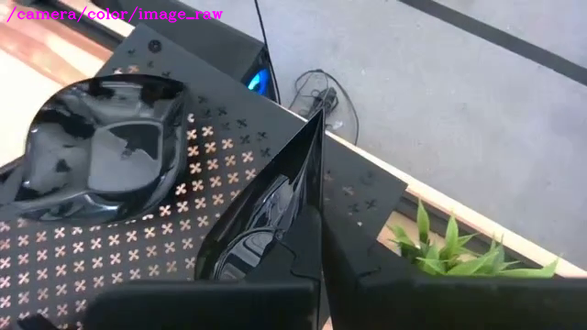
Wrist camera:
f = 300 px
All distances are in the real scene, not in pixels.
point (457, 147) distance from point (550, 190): 36.2 centimeters.
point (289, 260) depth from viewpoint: 6.5 centimeters.
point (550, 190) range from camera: 108.4 centimeters.
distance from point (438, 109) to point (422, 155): 20.2 centimeters.
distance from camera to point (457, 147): 113.4 centimeters.
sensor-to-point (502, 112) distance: 115.2 centimeters.
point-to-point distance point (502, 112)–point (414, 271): 137.2 centimeters.
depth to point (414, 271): 6.3 centimeters.
